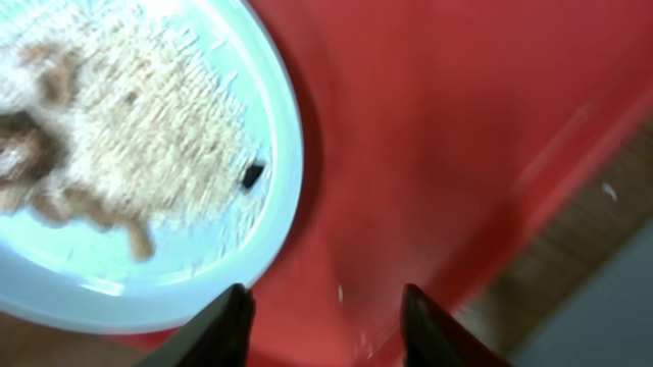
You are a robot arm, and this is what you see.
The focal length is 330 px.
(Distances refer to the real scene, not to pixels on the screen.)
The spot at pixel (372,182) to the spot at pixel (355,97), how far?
44 millimeters

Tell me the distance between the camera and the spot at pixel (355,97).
153 millimeters

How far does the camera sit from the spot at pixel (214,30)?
133 millimeters

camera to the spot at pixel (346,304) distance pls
198 millimeters

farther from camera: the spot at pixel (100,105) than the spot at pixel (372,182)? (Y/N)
N

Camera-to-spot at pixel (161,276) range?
177 millimeters

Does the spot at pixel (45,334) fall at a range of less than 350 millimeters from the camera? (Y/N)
Y

